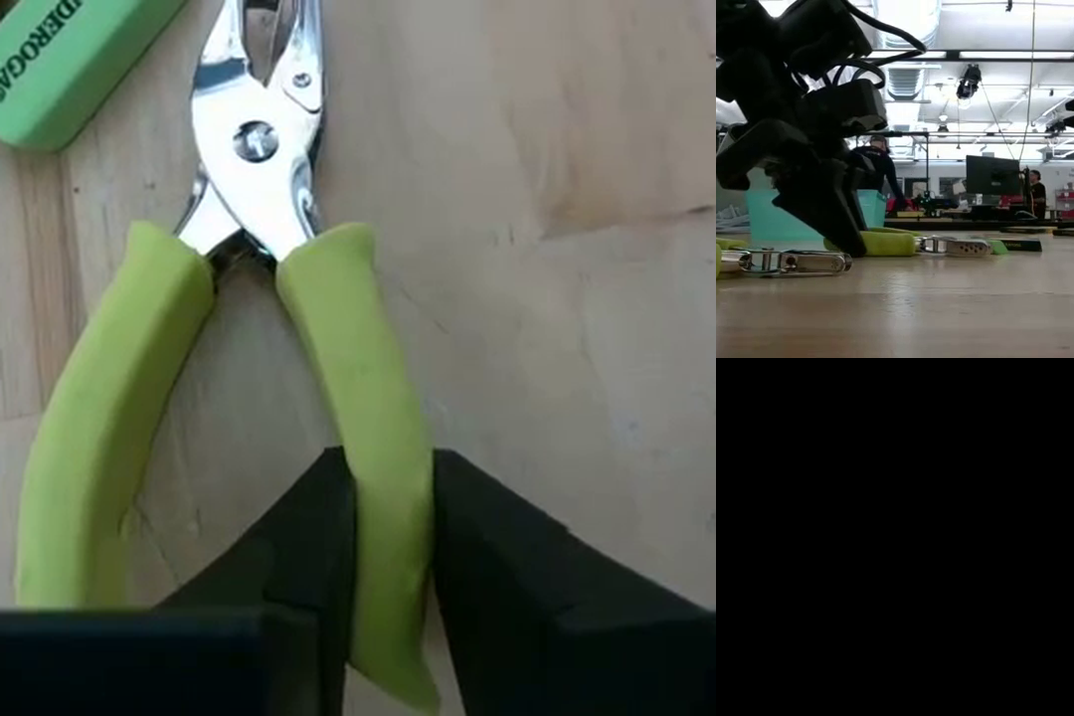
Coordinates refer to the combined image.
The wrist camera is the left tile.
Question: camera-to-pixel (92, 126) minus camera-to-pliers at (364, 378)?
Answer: 29 mm

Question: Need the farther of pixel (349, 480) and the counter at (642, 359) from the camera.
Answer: The counter at (642, 359)

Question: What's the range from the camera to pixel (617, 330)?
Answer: 115 mm

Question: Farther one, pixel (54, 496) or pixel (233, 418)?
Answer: Pixel (233, 418)

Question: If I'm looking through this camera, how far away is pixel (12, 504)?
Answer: 106 mm

